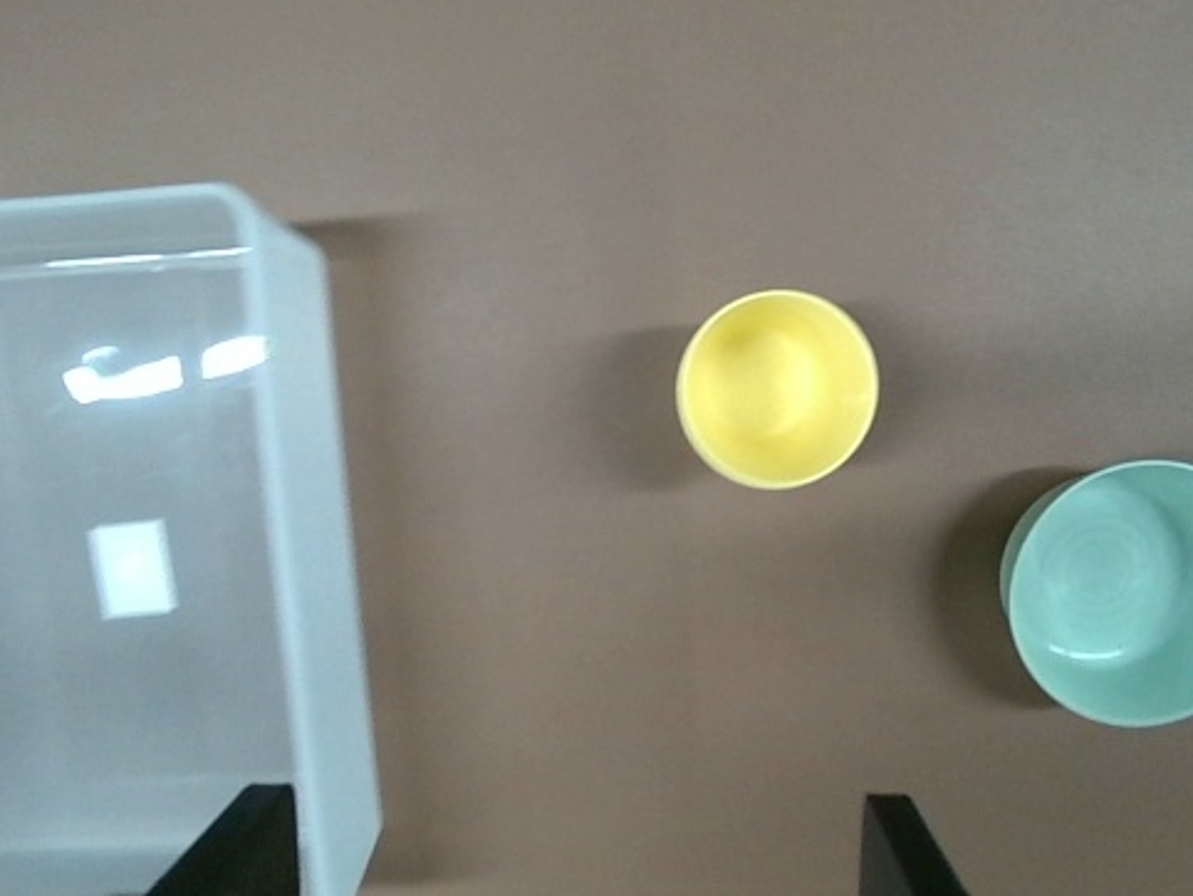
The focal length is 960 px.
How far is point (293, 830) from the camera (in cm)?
15.2
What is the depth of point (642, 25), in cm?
43.6
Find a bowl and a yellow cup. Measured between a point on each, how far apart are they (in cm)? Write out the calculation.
Bowl: at (1142, 572), depth: about 46.1 cm
Yellow cup: at (778, 379), depth: about 45.2 cm
Offset across the image: about 20.0 cm
Depth offset = 46.1 - 45.2 = 0.9 cm
Distance = sqrt(offset across the image^2 + depth offset^2) = sqrt(20.0^2 + 0.9^2) = 20.0 cm
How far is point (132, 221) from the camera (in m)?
0.384
